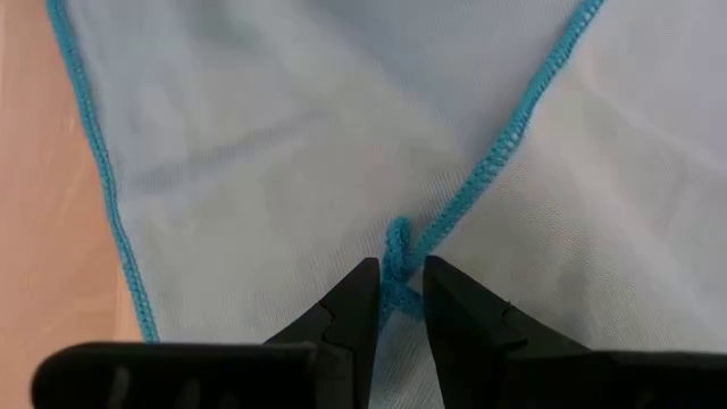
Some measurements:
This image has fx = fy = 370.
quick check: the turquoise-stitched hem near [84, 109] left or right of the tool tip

Left.

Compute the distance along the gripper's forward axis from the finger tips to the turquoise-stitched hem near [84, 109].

4.2 cm.

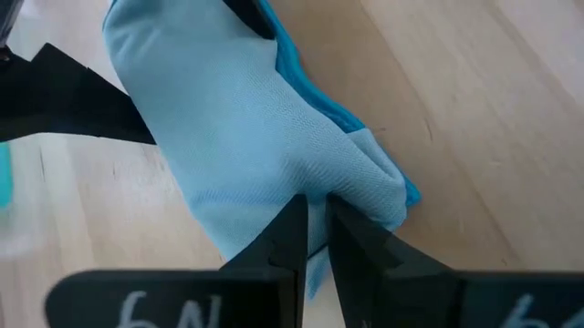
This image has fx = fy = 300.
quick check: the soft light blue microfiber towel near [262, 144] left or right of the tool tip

Left.

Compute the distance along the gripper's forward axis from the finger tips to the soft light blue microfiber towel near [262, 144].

2.0 cm.

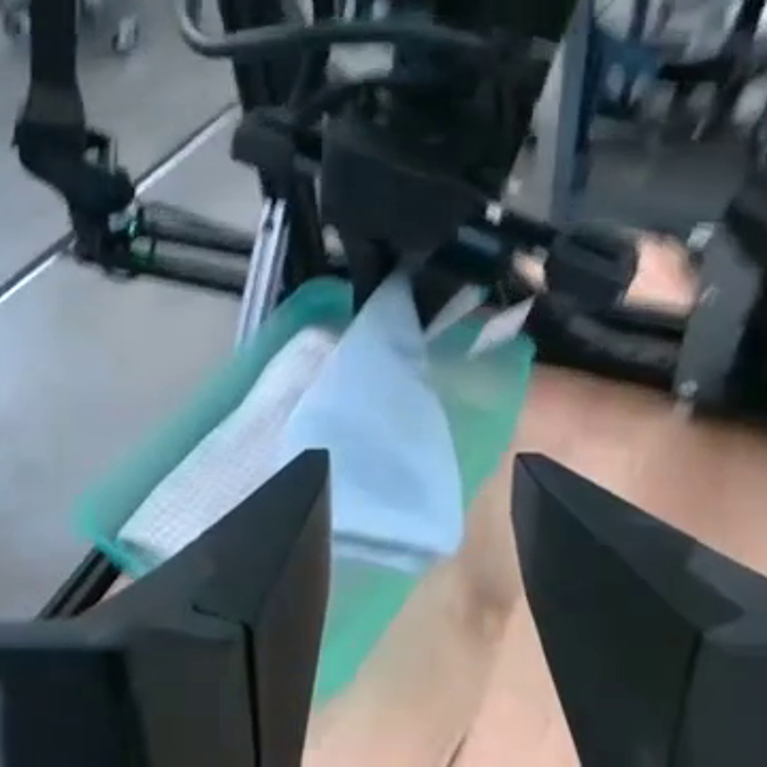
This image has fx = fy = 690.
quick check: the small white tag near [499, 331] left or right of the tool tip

Right.

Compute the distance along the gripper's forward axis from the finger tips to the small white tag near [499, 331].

29.0 cm.

